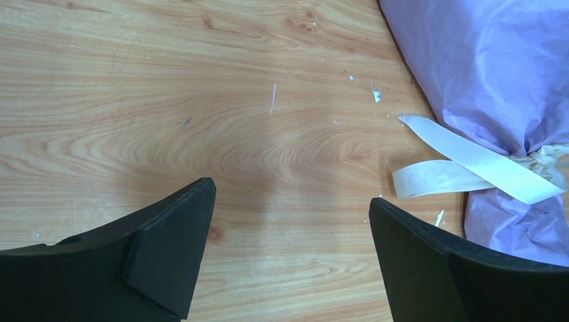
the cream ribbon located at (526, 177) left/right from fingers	19.1 cm to the right
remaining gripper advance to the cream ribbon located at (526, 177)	6.2 cm
